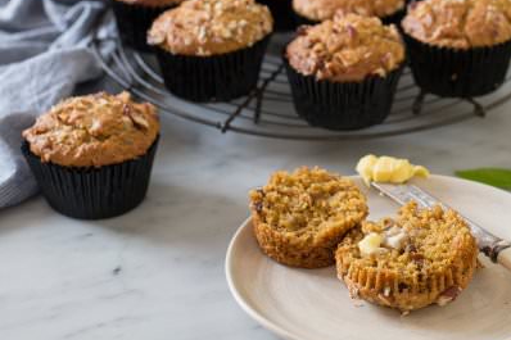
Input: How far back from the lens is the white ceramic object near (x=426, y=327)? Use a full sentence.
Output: The camera is separated from the white ceramic object near (x=426, y=327) by 780 millimetres.
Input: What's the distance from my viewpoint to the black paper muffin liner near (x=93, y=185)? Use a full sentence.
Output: The black paper muffin liner near (x=93, y=185) sits 857 millimetres from the camera.
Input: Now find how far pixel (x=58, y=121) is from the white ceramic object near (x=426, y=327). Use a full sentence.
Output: A string stretched from the white ceramic object near (x=426, y=327) to pixel (x=58, y=121) would measure 236 millimetres.
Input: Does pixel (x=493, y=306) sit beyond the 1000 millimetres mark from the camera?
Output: nope
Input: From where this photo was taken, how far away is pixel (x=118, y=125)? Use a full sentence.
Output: Along the camera's viewing axis, pixel (x=118, y=125) is 868 millimetres out.
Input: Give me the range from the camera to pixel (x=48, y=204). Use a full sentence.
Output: The camera sees pixel (x=48, y=204) at a depth of 886 millimetres.
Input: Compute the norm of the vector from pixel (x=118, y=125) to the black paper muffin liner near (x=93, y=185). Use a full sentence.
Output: Measured in 3D, the distance from pixel (x=118, y=125) to the black paper muffin liner near (x=93, y=185) is 36 millimetres.
